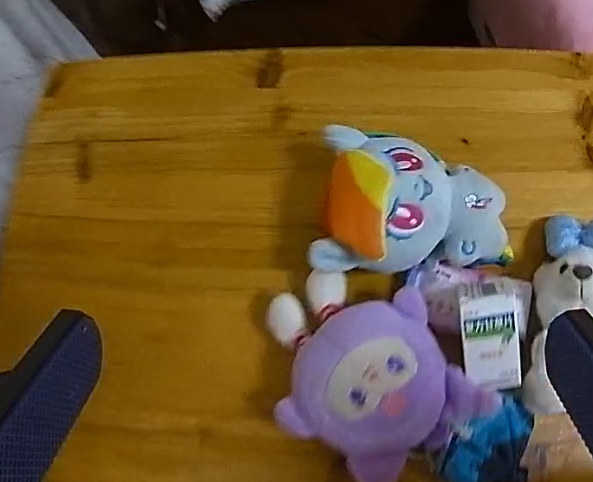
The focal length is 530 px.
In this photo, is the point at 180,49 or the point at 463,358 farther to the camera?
the point at 180,49

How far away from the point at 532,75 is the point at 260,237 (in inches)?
10.40

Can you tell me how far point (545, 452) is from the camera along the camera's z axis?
1.047ft

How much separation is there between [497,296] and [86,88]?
0.385m

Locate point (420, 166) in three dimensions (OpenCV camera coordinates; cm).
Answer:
(7.8, -4.5, 32.4)

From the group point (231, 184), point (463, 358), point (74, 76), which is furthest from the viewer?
point (74, 76)

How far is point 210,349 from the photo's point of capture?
36.8 cm

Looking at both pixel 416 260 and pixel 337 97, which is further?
pixel 337 97

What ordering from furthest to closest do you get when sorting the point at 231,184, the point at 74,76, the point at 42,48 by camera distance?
1. the point at 42,48
2. the point at 74,76
3. the point at 231,184

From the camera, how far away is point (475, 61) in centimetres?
41.4

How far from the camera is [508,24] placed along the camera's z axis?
68.0 centimetres

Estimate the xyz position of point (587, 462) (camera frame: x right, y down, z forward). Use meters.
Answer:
(0.199, 0.164, 0.312)

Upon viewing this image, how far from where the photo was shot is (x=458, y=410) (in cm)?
29.6

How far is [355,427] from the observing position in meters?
0.287

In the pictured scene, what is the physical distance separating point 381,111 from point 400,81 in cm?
3.4

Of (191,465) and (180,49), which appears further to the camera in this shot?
(180,49)

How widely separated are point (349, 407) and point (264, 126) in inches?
9.12

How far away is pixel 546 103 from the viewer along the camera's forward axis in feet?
1.298

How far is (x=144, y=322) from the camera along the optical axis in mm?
378

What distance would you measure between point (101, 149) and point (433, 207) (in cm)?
27.7

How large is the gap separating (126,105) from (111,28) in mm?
762

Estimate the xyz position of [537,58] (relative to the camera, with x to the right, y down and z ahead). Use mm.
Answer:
(211, -154, 409)

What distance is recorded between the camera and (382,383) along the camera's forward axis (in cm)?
28.4
